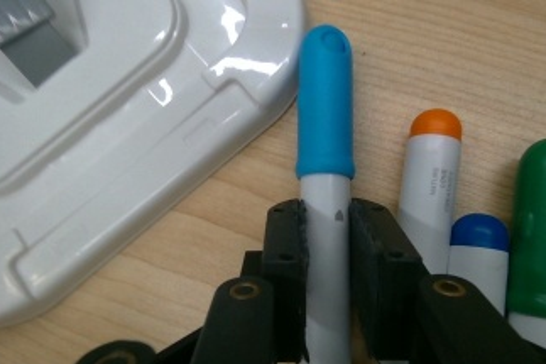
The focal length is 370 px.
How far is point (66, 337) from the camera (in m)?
0.12
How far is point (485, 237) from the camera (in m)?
0.09
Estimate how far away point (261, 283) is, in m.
0.07
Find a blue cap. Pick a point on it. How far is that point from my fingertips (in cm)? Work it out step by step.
Where the fingertips would meet: at (324, 224), depth ≈ 11.2 cm
Blue cap: at (479, 229), depth ≈ 9.4 cm
Ahead = object depth - fingertip depth = 9.4 - 11.2 = -1.8 cm
Right of the fingertips ≈ 3.8 cm
Down from the fingertips ≈ 0.0 cm
Total distance = √(ahead² + right² + down²) = √((-1.8)² + 3.8² + 0.0²) = 4.2 cm
